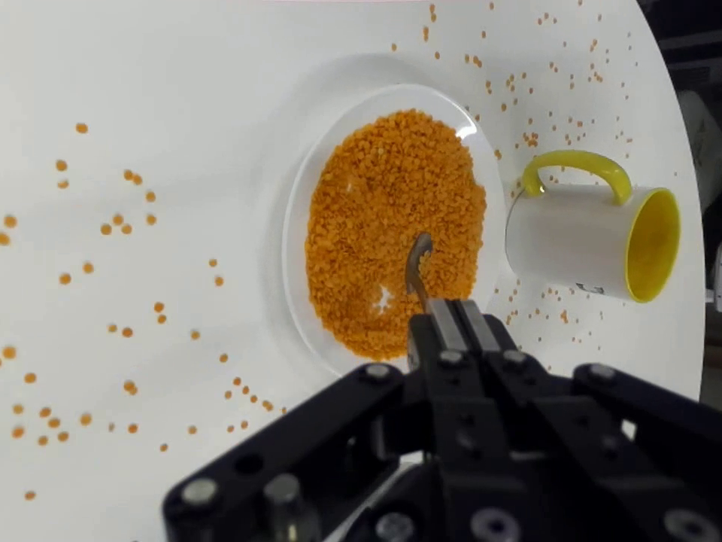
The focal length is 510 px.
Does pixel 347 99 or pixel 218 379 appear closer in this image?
pixel 218 379

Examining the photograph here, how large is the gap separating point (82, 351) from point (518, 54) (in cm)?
35.0

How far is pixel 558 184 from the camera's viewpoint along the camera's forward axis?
40.6cm

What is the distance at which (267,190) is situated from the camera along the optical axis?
0.896 ft

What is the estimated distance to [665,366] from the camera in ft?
2.196

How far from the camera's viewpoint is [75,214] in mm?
218

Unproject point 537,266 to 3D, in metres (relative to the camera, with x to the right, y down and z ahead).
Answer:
(0.136, -0.004, 0.401)

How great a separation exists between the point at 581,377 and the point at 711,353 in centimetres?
286.0

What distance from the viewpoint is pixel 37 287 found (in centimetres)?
21.4

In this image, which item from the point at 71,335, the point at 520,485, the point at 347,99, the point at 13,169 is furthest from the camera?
the point at 347,99

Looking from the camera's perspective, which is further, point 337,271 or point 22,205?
point 337,271

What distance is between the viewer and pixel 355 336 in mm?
316

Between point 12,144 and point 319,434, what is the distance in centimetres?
18.3

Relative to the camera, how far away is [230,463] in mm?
91

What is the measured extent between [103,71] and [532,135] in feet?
1.038

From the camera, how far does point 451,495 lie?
0.076 metres

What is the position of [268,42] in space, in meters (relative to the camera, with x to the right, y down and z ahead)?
(-0.047, -0.116, 0.260)

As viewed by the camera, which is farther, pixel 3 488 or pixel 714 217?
pixel 714 217

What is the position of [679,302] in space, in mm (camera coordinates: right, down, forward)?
(405, 41, 664)

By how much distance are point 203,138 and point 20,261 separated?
0.314ft

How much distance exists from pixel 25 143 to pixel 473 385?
7.79 inches

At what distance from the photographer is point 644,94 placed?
1.703 ft

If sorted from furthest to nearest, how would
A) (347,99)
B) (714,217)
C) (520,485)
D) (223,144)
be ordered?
(714,217), (347,99), (223,144), (520,485)
